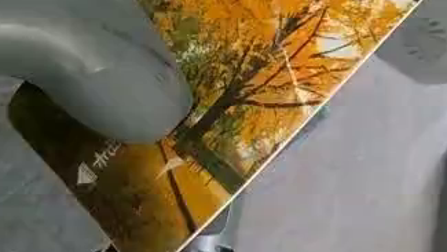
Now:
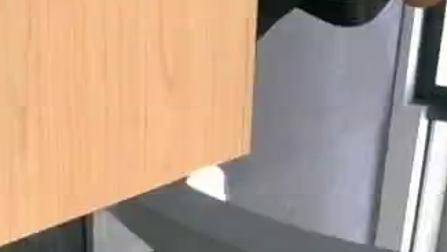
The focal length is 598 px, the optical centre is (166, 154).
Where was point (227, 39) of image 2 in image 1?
out of view
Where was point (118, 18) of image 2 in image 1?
out of view
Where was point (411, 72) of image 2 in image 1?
out of view
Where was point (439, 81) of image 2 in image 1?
out of view
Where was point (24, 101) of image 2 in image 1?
out of view
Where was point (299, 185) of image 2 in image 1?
out of view
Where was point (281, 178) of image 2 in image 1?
out of view
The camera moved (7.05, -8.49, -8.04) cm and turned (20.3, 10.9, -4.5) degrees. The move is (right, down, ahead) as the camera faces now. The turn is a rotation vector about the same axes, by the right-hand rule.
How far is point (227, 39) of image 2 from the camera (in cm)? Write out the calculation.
In image 1: out of view, so can't triangulate
Depth by eye ≈ 56.0 cm
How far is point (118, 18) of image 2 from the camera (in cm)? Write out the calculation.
In image 1: out of view, so can't triangulate
Depth by eye ≈ 43.6 cm
